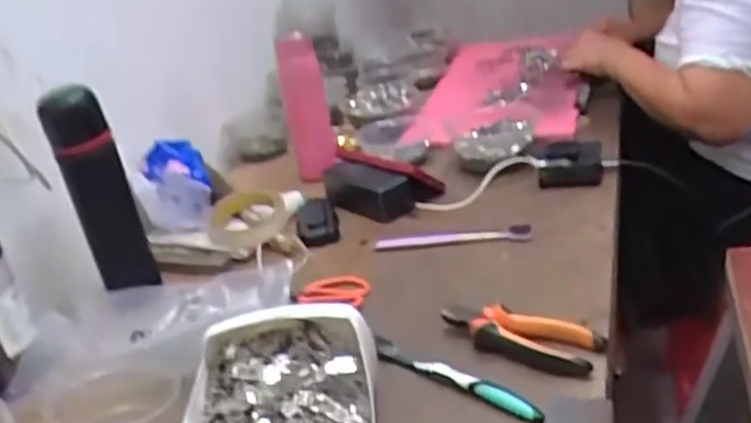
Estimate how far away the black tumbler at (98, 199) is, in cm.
85.4
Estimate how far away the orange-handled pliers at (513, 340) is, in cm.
68.2
